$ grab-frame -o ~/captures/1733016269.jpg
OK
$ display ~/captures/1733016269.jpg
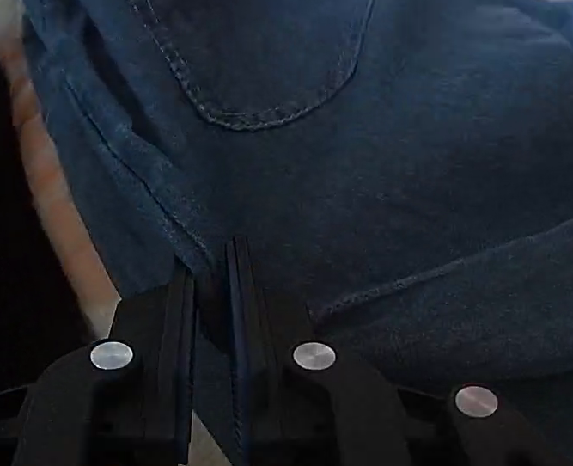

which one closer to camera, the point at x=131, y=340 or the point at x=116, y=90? the point at x=131, y=340
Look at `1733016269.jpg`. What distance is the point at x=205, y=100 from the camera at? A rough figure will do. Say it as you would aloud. fourteen centimetres
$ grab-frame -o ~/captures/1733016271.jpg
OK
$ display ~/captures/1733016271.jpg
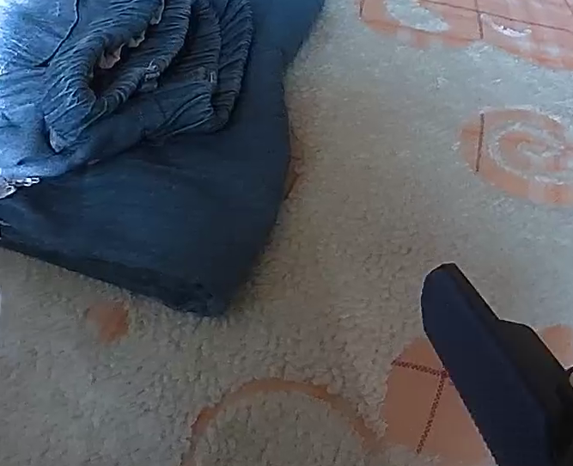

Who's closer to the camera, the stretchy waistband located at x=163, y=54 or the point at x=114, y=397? the point at x=114, y=397
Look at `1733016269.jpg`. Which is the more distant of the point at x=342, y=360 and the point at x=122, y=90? the point at x=122, y=90
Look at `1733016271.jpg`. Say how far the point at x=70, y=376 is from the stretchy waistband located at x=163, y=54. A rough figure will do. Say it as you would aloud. fourteen centimetres
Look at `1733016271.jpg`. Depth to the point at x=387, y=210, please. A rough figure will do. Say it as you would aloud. twenty-one centimetres
